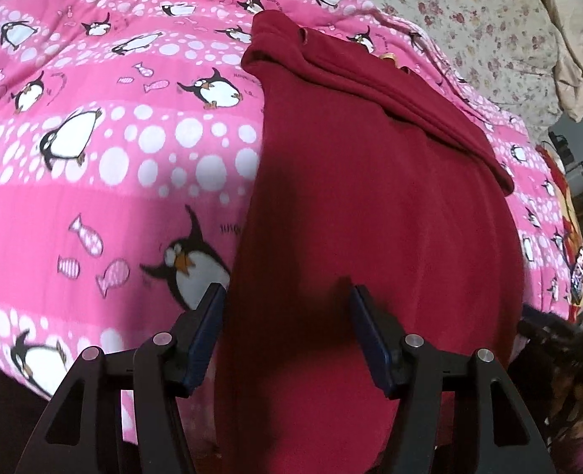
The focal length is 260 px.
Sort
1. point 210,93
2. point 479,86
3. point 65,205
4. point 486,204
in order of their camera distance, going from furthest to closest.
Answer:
1. point 479,86
2. point 486,204
3. point 210,93
4. point 65,205

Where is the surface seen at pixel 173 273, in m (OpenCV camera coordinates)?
(-0.060, 0.019, 0.121)

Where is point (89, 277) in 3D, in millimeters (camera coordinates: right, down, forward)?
(-103, 22, 102)

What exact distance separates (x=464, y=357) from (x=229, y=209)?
132 millimetres

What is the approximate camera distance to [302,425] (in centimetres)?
10.5

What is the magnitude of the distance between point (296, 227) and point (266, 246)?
0.019 m

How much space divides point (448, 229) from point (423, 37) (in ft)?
1.248

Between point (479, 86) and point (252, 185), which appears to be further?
point (479, 86)

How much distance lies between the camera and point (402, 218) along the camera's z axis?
0.515ft

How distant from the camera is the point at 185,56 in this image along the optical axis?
176 millimetres

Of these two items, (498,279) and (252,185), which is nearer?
(252,185)

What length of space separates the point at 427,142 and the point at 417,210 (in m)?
0.125

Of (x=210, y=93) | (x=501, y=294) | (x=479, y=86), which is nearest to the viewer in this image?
(x=210, y=93)

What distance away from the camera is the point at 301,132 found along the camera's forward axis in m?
0.159

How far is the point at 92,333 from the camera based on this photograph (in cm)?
9.6

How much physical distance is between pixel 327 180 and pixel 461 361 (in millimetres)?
119

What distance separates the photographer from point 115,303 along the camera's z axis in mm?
105

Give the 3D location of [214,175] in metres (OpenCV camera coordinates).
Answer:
(-0.044, -0.035, 0.142)

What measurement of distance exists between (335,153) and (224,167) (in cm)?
7.0

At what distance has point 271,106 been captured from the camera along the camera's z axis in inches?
6.72

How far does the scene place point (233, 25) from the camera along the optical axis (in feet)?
0.791

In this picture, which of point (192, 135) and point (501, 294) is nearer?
point (192, 135)

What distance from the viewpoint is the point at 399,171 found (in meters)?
0.182
